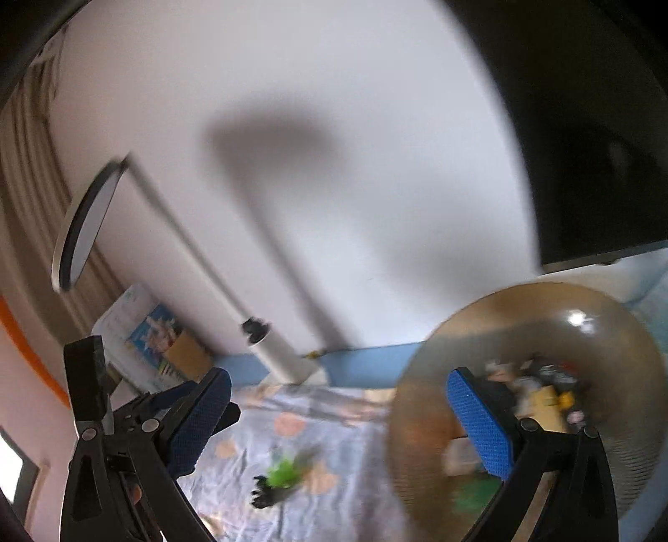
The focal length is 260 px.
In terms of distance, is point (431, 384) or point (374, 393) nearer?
point (431, 384)

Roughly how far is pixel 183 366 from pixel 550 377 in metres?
0.754

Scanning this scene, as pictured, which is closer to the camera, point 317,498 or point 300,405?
point 317,498

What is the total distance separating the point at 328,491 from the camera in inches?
9.12

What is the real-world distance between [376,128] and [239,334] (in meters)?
0.499

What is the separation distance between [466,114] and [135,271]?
2.733 ft

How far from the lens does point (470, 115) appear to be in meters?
0.175

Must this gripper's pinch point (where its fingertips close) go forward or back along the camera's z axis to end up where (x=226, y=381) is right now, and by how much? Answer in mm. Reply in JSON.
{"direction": "back", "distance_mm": 29}

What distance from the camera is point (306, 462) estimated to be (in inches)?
10.86

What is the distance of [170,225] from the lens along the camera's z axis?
27.0cm

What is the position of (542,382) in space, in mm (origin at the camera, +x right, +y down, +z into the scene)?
(220, 100, 198)

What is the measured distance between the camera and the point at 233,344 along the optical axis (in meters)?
0.593

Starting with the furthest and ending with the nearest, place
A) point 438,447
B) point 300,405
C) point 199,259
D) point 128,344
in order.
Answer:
point 128,344 → point 300,405 → point 199,259 → point 438,447

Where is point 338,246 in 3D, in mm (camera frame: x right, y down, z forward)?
(1, -55, 324)

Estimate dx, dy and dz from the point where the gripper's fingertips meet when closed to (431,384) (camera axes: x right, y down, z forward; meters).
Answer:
(0.104, 0.069, 0.130)

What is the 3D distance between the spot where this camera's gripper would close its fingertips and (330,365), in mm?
313

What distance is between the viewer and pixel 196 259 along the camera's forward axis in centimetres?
29.8

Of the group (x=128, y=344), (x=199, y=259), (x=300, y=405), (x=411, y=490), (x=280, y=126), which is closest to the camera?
(x=411, y=490)

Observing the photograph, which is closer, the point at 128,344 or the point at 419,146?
the point at 419,146

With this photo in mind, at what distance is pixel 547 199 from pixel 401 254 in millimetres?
199

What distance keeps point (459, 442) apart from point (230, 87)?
460 millimetres

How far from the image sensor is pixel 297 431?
12.50 inches

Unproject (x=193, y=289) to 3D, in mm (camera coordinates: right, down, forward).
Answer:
(-321, -1, 508)

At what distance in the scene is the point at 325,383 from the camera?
0.375m

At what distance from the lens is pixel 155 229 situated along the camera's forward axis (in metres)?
0.433

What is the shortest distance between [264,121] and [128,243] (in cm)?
54.8

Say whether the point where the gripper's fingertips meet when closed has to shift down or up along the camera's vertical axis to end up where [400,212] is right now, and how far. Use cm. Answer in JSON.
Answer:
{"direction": "up", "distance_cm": 12.2}
